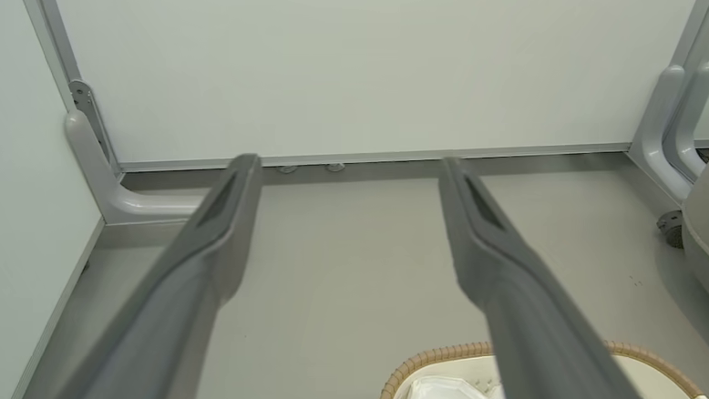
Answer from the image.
Q1. Quick one: the spot at pixel (410, 267) nearer the lens than the basket at (665, 370)? (Y/N)
A1. N

Q2. The spot at pixel (39, 382) to the basket at (665, 370), how far? I need it in cm.
A2. 68.9

Q3. Hey, which is nearer the camera, the spot at pixel (39, 382) or the spot at pixel (297, 158)?
A3. spot at pixel (39, 382)

Q4. Answer this for the image: the spot at pixel (586, 274) closer to the camera than the spot at pixel (410, 390)? (Y/N)
A4. N

Q5. If I'm looking through this camera, how far away is the spot at pixel (583, 5)? I need it in cm.
A5. 64.1

Q6. Can you measure the spot at pixel (297, 158) to the spot at pixel (586, 274)? I need it in cm.
A6. 48.9

Q7. Can you estimate how far the spot at pixel (231, 216) is from the spot at pixel (583, 5)? I need it in cm.
A7. 72.4

Q8. Work out how far the spot at pixel (410, 267) is from the spot at pixel (410, 390). I need it in cm.
A8. 28.0

